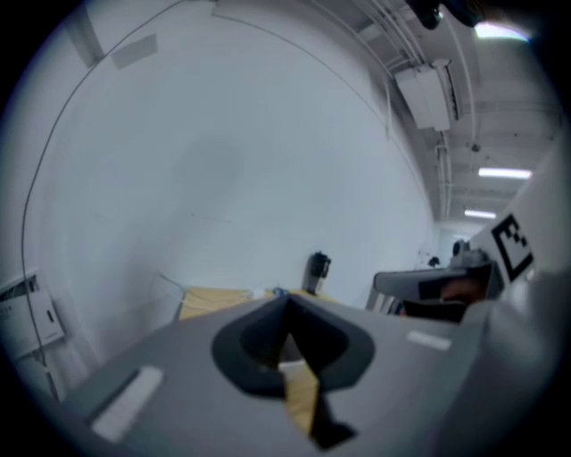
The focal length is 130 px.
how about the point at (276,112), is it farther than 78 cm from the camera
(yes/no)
no
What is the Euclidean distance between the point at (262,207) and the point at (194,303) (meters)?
0.382
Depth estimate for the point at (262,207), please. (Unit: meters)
0.480
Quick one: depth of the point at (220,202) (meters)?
0.409
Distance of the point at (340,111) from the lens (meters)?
0.616
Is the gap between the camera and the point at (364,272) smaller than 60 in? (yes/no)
yes
